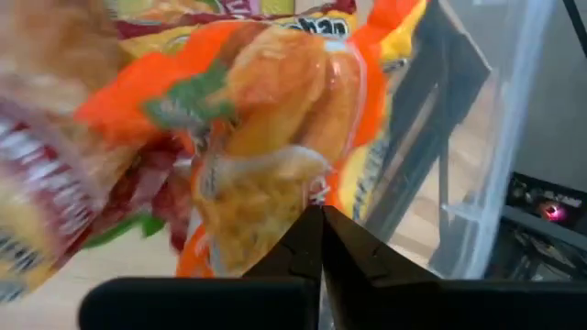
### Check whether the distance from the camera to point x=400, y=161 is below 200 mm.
Nope

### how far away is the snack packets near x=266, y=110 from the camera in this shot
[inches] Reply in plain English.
The distance between the lens and the snack packets near x=266, y=110 is 4.0 in.

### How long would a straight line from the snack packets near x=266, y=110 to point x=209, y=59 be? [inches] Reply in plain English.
Between the snack packets near x=266, y=110 and point x=209, y=59, the distance is 1.0 in.

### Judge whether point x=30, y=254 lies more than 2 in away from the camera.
Yep

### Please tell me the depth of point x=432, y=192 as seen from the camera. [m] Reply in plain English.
The z-distance from the camera to point x=432, y=192 is 0.341 m.

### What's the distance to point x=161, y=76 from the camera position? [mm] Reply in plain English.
The camera sees point x=161, y=76 at a depth of 98 mm.

